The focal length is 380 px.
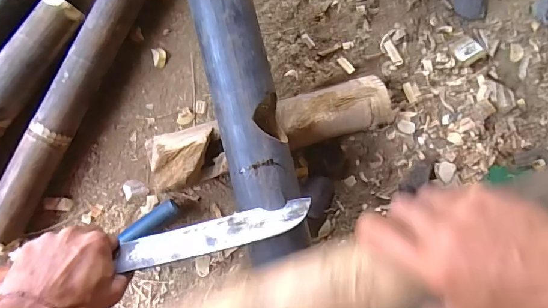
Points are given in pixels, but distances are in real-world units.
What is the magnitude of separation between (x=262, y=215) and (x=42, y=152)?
0.898ft

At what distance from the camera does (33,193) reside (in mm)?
451

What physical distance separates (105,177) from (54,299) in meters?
0.201

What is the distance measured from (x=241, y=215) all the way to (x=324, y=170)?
0.523 ft

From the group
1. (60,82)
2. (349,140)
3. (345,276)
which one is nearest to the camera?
(345,276)

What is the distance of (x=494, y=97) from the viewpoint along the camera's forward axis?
1.765 ft

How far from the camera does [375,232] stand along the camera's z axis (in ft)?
0.939

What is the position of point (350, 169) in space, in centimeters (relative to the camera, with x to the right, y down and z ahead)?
(10.6, 2.1, 53.5)

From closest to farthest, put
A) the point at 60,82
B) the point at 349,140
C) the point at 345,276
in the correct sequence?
the point at 345,276 → the point at 60,82 → the point at 349,140

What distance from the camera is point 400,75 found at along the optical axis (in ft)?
1.782

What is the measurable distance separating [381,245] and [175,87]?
0.350 meters

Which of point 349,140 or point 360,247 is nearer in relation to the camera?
point 360,247

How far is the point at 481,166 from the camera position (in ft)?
1.772

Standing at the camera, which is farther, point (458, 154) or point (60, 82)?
point (458, 154)

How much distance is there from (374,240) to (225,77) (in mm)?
236

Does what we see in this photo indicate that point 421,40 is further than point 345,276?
Yes

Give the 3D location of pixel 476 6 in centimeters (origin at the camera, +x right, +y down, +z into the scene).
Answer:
(30.0, -21.9, 56.0)

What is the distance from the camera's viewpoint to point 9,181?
44.3 centimetres

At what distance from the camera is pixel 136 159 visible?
1.643 feet

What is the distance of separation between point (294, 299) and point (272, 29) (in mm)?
383

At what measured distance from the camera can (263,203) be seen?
423 millimetres

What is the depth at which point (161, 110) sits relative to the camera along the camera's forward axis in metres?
0.508

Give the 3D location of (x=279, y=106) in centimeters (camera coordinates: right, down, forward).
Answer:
(0.7, -6.2, 49.3)
